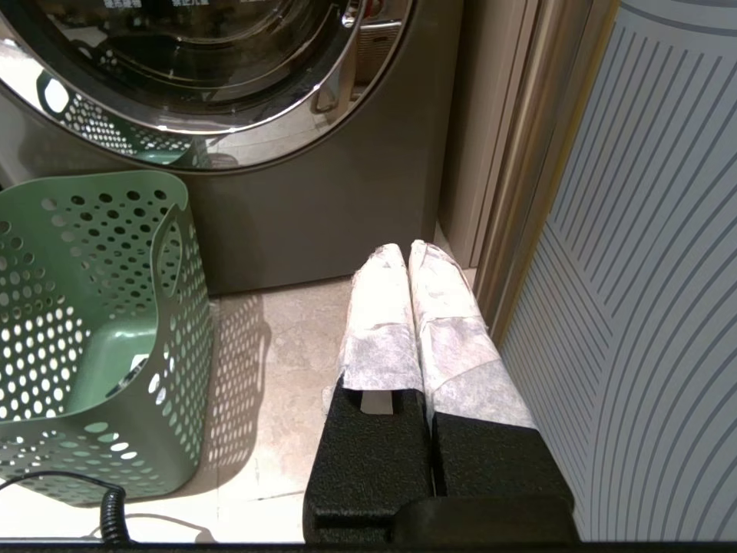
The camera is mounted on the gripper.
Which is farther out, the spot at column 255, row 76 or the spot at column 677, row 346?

The spot at column 255, row 76.

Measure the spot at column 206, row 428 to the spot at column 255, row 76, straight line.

51.6 cm.

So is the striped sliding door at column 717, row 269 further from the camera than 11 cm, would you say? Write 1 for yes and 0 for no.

1

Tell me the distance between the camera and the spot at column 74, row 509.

67.8 cm.

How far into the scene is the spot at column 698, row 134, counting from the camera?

26.6 cm.

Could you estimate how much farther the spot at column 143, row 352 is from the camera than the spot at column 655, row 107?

56.4 cm.

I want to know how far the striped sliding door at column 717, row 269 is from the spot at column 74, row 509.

79.1 cm.

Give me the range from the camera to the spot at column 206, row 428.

76.1 cm.

